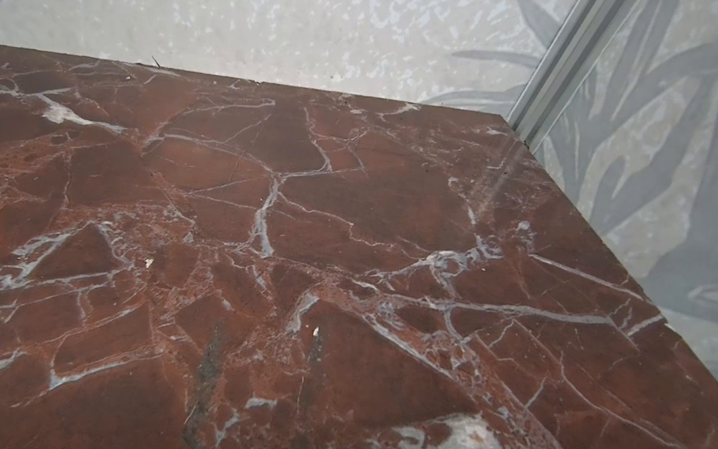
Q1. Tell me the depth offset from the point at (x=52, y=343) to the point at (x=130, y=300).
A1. The distance from the camera to the point at (x=130, y=300) exceeds that to the point at (x=52, y=343) by 2.9 cm.

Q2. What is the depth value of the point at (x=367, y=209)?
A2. The camera sees the point at (x=367, y=209) at a depth of 29.9 cm.

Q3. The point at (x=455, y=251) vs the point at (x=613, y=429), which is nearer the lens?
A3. Between the point at (x=455, y=251) and the point at (x=613, y=429), the one that comes first in depth is the point at (x=613, y=429).

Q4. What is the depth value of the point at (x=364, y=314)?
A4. From the lens, the point at (x=364, y=314) is about 22.9 cm away.

